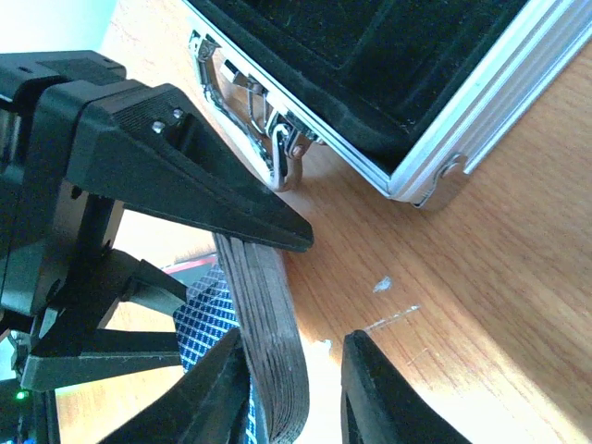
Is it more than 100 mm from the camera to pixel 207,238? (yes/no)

yes

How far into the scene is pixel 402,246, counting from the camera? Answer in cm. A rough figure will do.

13 cm

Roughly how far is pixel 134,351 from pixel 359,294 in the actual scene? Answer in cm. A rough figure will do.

8 cm

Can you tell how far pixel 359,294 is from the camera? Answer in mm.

136 mm

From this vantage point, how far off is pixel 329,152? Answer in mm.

154 mm

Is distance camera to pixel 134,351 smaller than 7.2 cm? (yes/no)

no

